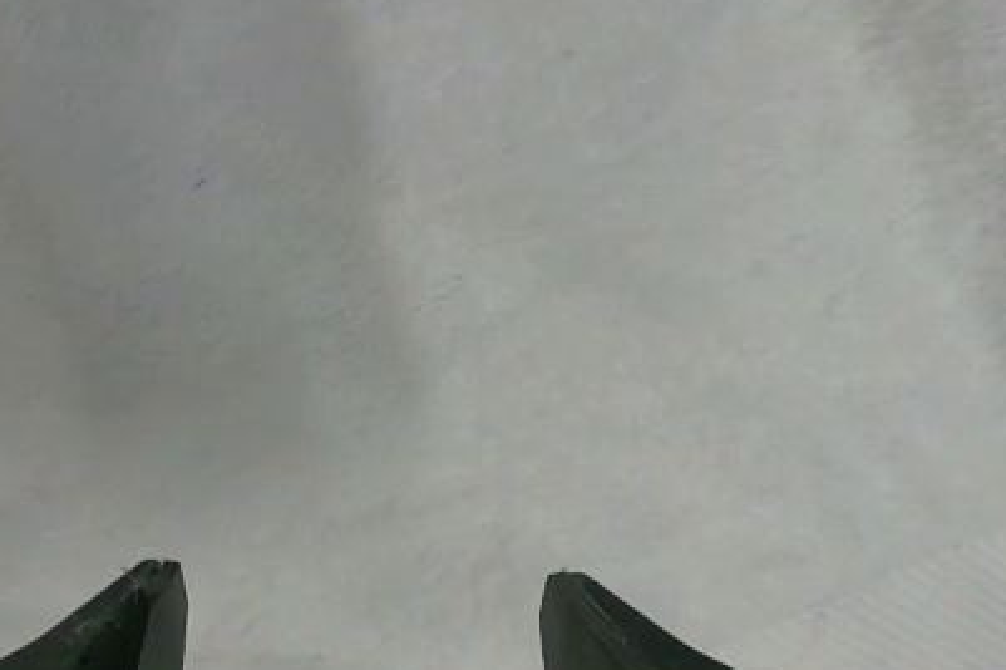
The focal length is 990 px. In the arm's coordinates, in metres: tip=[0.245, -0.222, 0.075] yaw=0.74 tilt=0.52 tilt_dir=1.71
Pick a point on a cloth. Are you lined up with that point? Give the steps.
Cloth: pixel (390, 244)
Going straight down, the gripper lands at: (277, 445)
Gap right in the picture ≈ 0.022 m
Gap up in the picture ≈ 0.040 m
Picture right, in the arm's axes = (cos(yaw), sin(yaw)) = (cos(0.74), sin(0.74)) = (0.738, 0.674)
Picture up, in the arm's axes = (-sin(yaw), cos(yaw)) = (-0.674, 0.738)
Move = gap right × picture right + gap up × picture up = 0.022 × (0.738, 0.674) + 0.040 × (-0.674, 0.738) = (-0.011, 0.044) m
New position = tip + move = (0.245, -0.222) + (-0.011, 0.044) = (0.234, -0.178) m
Length of the move = √((-0.011)² + 0.044²) = 0.045 m
Lined up (within 0.02 m)? 0.045 ≥ 0.02, so no
